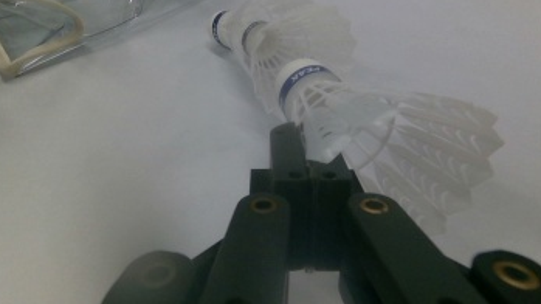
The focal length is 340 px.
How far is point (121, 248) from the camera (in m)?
0.152
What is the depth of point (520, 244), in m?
0.135
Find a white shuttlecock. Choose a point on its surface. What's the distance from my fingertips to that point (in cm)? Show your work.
Where the fingertips would meet: at (294, 149), depth ≈ 11.2 cm
White shuttlecock: at (417, 141), depth ≈ 13.1 cm
Forward = object depth - fingertip depth = 13.1 - 11.2 = 1.9 cm
Right of the fingertips ≈ 5.0 cm
Down from the fingertips ≈ -0.2 cm
Distance = sqrt(forward^2 + right^2 + down^2) = sqrt(1.9^2 + 5.0^2 + (-0.2)^2) = 5.4 cm
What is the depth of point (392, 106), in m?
0.133
